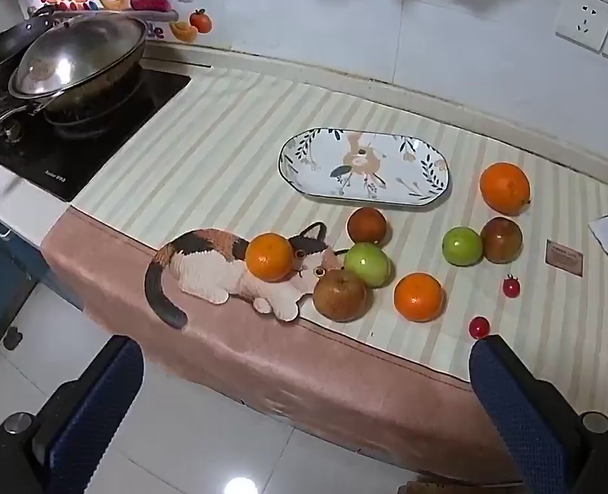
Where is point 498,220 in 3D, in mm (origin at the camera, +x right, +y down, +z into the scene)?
(281, -34, 526)

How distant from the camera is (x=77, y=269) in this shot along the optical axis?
1.823 feet

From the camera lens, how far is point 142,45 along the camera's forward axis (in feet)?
2.203

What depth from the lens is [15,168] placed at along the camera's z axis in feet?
2.249

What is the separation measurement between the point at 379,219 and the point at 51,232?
54.3cm

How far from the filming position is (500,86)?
2.030 feet

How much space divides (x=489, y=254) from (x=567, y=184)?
0.282 meters

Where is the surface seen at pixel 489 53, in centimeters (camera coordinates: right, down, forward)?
(32.2, -33.0, 57.7)

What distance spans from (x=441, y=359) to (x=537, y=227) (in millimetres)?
296

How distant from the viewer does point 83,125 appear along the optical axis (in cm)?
70.2

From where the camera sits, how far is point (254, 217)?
60.3 centimetres

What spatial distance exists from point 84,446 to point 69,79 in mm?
726

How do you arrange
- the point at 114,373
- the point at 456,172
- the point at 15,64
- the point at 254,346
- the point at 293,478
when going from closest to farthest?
the point at 114,373 < the point at 254,346 < the point at 456,172 < the point at 15,64 < the point at 293,478

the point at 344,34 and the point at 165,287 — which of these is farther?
the point at 344,34

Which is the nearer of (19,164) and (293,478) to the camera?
(19,164)

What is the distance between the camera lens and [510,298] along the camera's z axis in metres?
0.514

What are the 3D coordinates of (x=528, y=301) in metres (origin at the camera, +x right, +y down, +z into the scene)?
(0.324, 0.083, 0.509)

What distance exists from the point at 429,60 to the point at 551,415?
70.3 cm

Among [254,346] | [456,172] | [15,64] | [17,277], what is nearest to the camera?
[254,346]

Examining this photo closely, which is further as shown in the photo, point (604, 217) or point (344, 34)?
point (344, 34)

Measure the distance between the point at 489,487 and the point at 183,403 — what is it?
0.935 m

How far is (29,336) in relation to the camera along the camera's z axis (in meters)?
1.290

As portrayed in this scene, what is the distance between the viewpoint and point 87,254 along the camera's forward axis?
1.864 feet
